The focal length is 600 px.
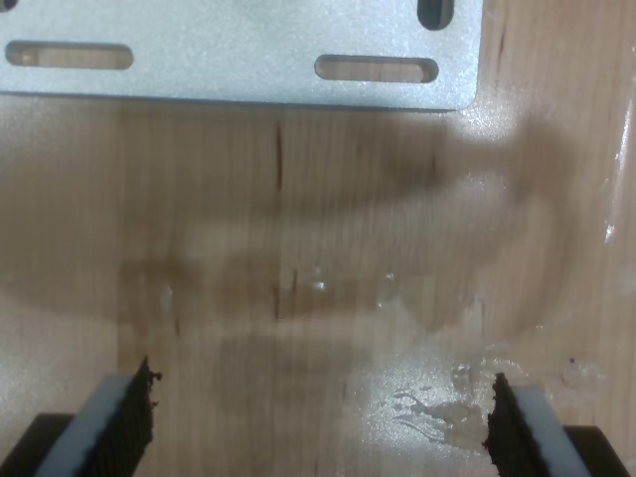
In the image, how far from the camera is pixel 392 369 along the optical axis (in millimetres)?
172

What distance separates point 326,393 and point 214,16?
0.104 metres

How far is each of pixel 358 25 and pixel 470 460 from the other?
125 mm

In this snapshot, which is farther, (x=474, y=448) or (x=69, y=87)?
(x=474, y=448)

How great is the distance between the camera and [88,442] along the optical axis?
0.316 ft

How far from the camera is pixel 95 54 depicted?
0.149 m

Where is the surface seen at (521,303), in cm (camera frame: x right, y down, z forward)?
(5.5, 1.9, 17.2)

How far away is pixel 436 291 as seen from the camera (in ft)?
0.557

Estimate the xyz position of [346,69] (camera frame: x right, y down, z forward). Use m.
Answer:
(0.005, -0.043, 0.156)

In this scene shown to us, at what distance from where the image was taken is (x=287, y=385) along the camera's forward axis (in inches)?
6.73

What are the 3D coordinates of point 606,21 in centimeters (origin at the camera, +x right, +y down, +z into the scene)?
(7.4, -5.7, 16.1)

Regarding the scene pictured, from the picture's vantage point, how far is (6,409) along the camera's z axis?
0.546ft

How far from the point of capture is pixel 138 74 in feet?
0.493

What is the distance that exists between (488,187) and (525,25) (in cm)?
4.3

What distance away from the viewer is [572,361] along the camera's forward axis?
0.574 feet

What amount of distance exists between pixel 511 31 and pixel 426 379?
9.7 cm

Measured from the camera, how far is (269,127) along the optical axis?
0.159 metres

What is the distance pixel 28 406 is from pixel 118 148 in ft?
0.247

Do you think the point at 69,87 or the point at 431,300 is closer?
the point at 69,87
